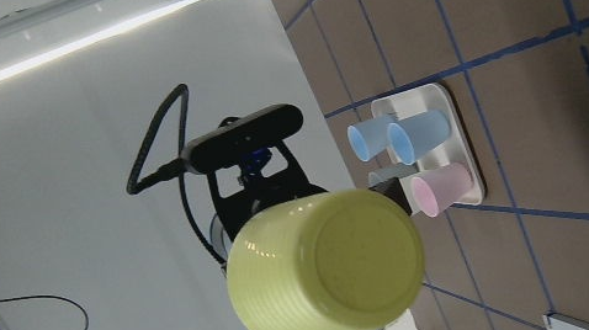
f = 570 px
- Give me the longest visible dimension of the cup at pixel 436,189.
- about 9.9 centimetres
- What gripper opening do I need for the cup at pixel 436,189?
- about 6.4 centimetres
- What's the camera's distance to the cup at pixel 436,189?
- about 94.3 centimetres
